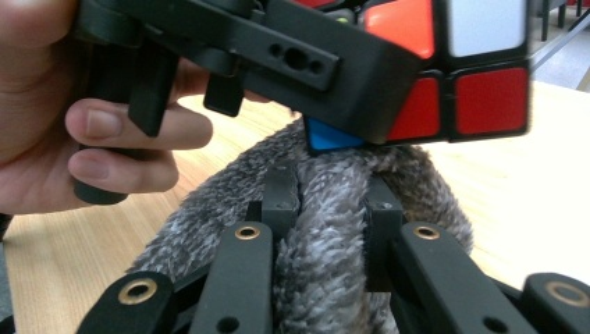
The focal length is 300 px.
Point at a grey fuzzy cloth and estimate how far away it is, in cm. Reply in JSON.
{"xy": [324, 304], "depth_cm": 6.5}
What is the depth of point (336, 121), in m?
0.073
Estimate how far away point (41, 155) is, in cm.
12.8
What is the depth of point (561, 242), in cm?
21.4
